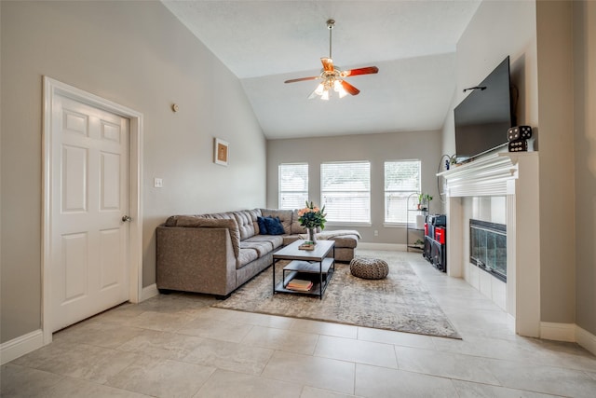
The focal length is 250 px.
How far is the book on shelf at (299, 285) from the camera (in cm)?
294.5
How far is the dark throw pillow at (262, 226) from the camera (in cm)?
510.2
